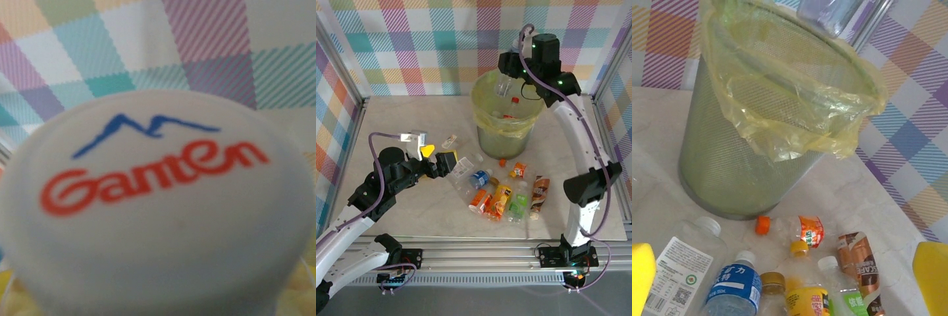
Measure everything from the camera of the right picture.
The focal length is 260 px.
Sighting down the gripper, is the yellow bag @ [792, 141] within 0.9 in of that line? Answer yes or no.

no

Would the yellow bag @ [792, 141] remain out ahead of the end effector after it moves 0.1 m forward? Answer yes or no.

yes

